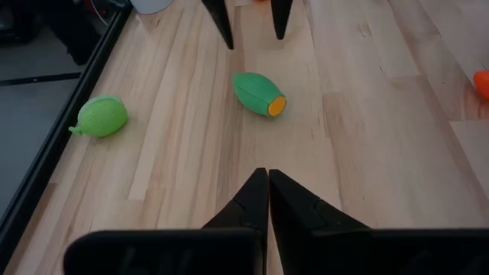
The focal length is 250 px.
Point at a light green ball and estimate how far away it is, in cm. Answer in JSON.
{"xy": [102, 114], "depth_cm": 34.9}
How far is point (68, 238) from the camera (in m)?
0.29
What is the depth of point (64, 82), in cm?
191.5
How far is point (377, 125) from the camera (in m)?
0.30
